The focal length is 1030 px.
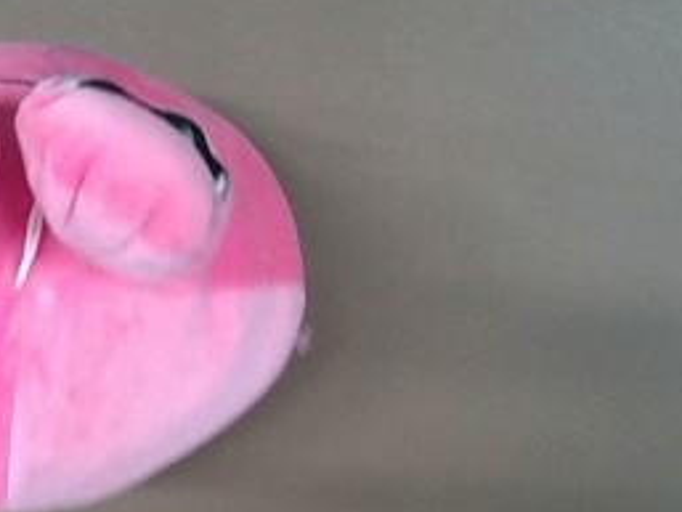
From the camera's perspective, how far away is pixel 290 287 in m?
0.33

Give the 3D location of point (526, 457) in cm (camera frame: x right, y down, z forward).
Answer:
(7.4, 8.2, 43.2)

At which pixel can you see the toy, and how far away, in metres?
(19, 282), 0.254 metres

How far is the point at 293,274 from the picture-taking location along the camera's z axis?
1.096 ft

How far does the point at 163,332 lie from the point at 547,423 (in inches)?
8.12

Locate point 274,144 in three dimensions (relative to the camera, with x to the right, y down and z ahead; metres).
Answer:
(-0.026, -0.043, 0.400)

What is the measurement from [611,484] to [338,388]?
119 millimetres

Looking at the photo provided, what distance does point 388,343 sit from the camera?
41.8 centimetres

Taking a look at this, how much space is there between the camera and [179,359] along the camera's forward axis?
0.29m

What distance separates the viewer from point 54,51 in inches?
14.96

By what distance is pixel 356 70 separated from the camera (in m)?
0.40

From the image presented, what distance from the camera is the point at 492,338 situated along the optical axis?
1.388ft

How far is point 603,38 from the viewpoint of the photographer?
412 mm

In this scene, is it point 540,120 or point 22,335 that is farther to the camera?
point 540,120

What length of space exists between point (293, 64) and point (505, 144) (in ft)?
0.28

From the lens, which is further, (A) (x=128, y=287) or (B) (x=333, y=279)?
(B) (x=333, y=279)

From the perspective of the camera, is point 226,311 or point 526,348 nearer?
point 226,311

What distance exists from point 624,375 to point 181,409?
0.21 m
